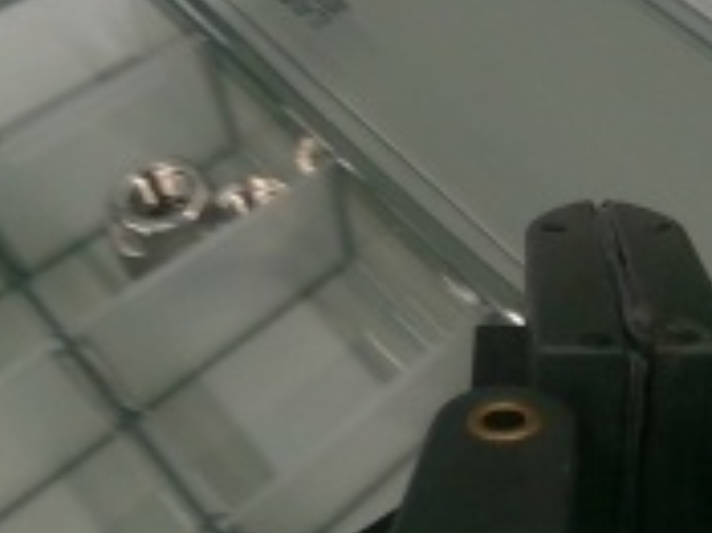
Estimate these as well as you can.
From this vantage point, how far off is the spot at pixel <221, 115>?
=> 9.3 inches
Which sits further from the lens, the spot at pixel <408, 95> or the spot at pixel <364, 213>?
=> the spot at pixel <408, 95>
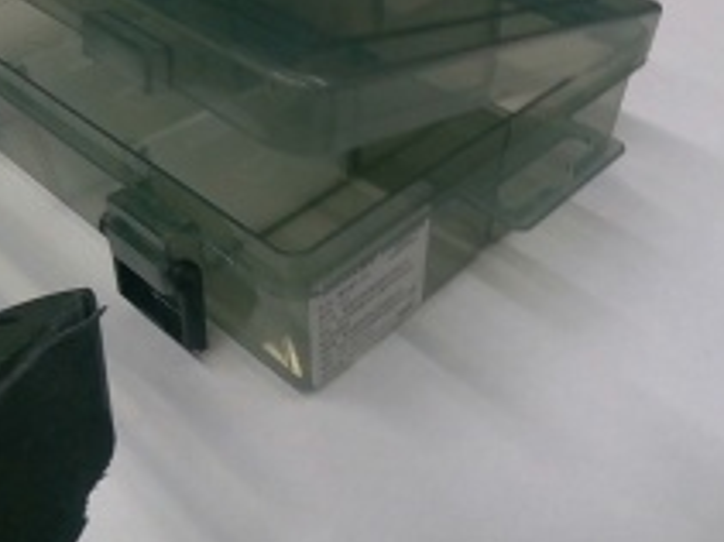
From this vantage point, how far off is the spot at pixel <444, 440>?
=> 6.0 inches
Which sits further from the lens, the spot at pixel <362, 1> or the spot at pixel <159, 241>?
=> the spot at pixel <362, 1>
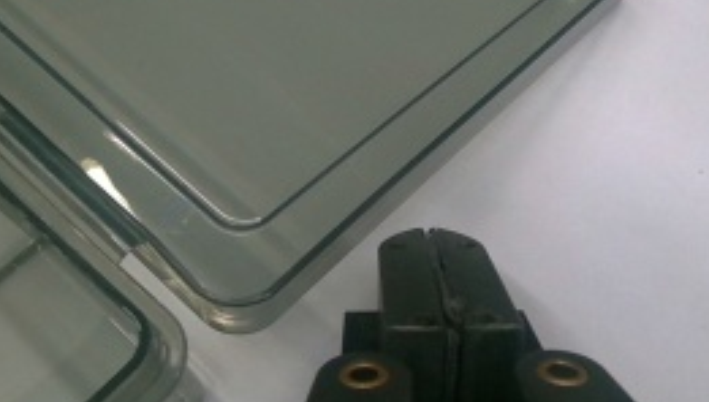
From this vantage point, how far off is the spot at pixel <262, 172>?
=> 5.0 inches
